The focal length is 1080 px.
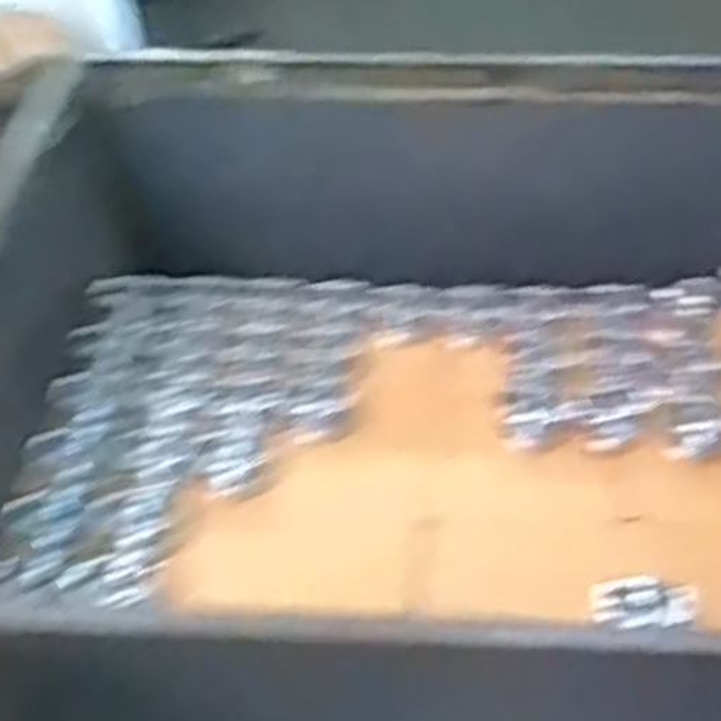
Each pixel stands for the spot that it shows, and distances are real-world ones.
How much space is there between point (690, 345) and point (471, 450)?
30.4 centimetres

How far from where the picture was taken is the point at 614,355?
1.274m

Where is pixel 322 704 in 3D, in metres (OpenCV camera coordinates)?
(-0.034, 0.321, 1.015)

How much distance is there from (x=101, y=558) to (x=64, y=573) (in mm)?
38

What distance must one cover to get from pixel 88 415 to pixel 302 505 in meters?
0.296

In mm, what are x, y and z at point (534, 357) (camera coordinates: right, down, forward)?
(219, -4, 1343)

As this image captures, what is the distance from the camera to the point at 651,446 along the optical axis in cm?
122.5

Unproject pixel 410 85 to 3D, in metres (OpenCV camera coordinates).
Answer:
(0.061, -0.332, 1.311)

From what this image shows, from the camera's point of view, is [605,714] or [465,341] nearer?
[605,714]

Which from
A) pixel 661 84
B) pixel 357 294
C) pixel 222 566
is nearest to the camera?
pixel 222 566

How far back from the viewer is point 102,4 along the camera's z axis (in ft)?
7.399

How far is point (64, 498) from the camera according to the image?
1.214 meters

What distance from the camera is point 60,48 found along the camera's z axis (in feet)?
6.810

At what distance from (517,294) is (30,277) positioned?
0.775 metres

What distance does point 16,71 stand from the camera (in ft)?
6.653

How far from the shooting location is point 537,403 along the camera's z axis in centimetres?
125.4

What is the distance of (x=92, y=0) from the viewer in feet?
7.365

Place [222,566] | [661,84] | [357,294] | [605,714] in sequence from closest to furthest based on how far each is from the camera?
[605,714] < [222,566] < [661,84] < [357,294]

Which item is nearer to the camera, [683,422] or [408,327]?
[683,422]

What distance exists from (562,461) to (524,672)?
0.937ft

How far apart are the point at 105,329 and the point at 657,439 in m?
0.697

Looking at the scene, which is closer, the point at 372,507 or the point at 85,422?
the point at 372,507

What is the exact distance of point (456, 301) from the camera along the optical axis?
138.1cm
